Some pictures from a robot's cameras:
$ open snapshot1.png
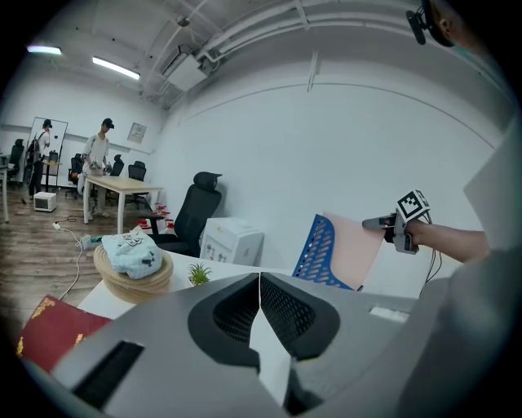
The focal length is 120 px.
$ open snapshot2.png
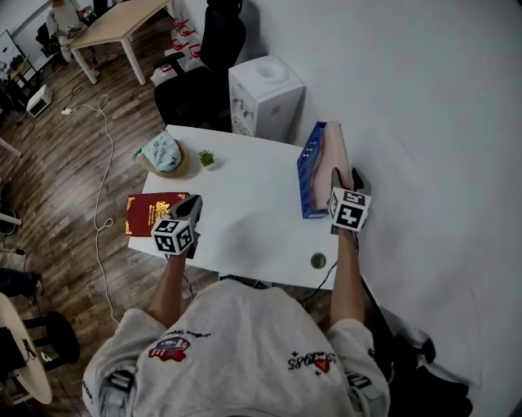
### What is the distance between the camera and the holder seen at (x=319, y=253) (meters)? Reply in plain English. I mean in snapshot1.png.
The depth of the holder seen at (x=319, y=253) is 0.429 meters.

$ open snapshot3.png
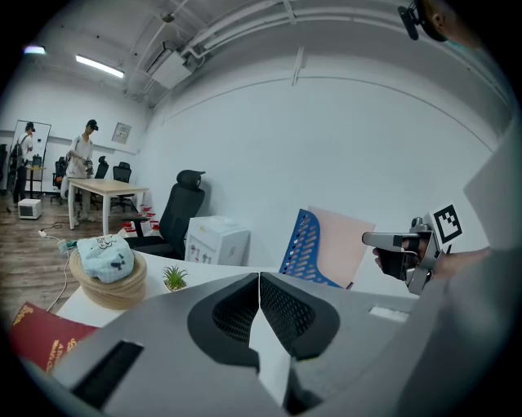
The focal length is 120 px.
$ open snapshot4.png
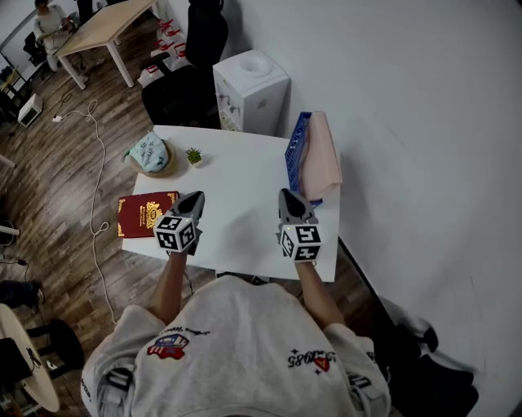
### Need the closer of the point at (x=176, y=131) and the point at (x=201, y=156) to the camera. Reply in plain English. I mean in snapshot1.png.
Between the point at (x=176, y=131) and the point at (x=201, y=156), the one more in the foreground is the point at (x=201, y=156).

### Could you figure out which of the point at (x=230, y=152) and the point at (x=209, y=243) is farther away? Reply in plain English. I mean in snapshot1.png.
Between the point at (x=230, y=152) and the point at (x=209, y=243), the one lying at greater depth is the point at (x=230, y=152).

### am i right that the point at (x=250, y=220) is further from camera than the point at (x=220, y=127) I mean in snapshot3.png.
No.

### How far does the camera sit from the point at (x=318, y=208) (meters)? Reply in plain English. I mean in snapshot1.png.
The point at (x=318, y=208) appears at a camera distance of 0.726 meters.

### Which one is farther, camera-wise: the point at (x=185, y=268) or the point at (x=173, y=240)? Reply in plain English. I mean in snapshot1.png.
Ranking the point at (x=185, y=268) and the point at (x=173, y=240) by depth, the farther comes out as the point at (x=173, y=240).

